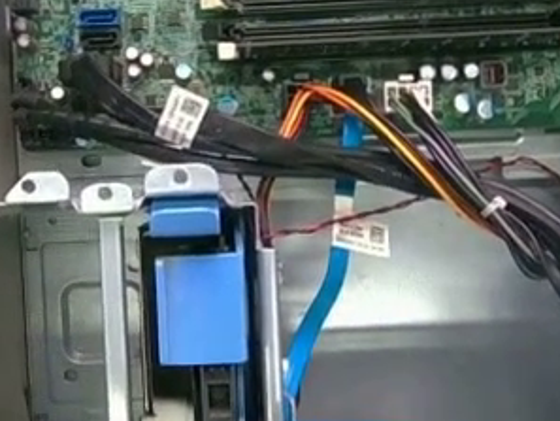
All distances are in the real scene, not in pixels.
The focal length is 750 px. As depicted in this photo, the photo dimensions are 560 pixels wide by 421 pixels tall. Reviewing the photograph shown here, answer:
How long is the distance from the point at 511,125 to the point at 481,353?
103mm

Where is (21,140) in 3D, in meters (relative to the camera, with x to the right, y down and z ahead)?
(-0.109, -0.029, 0.307)

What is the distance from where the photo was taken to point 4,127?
0.286 metres

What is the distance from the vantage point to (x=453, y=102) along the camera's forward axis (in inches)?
12.60

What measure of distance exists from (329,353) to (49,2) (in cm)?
19.7

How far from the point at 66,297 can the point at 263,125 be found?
116 millimetres

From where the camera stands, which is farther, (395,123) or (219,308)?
(395,123)

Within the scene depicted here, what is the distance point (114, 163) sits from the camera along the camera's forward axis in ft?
1.062

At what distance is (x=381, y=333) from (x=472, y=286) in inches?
1.80

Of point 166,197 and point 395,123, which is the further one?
point 395,123

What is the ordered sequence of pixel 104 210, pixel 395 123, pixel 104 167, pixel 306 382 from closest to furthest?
1. pixel 104 210
2. pixel 395 123
3. pixel 104 167
4. pixel 306 382

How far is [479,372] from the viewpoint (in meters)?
0.349

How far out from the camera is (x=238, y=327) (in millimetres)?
180

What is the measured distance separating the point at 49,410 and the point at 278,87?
0.175 metres

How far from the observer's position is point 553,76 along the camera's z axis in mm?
327

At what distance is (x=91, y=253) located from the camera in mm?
327

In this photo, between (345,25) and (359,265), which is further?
(359,265)

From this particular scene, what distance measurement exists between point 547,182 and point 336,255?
0.116m

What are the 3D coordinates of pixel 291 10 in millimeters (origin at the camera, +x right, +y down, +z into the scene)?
(4, -83, 310)

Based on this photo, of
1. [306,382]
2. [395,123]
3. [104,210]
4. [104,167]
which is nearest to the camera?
[104,210]

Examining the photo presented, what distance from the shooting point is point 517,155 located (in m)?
0.332

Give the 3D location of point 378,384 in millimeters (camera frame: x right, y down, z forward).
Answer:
(44, 78, 346)

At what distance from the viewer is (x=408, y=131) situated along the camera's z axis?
28.5 cm
